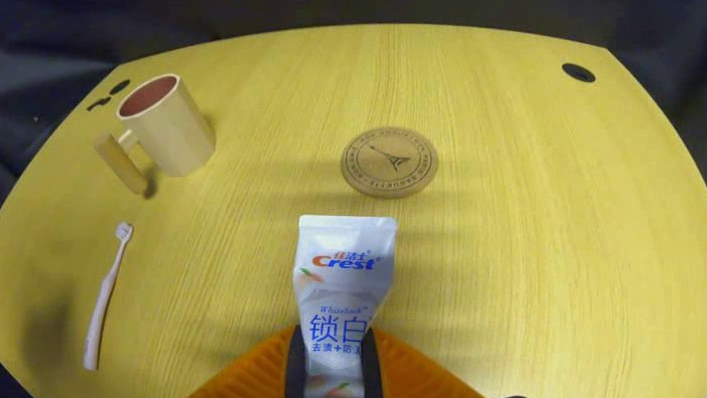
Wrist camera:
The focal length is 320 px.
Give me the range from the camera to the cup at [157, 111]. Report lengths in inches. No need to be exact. ~10 in
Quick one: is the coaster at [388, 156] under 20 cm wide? Yes
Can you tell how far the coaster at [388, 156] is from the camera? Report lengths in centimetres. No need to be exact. ~30 cm
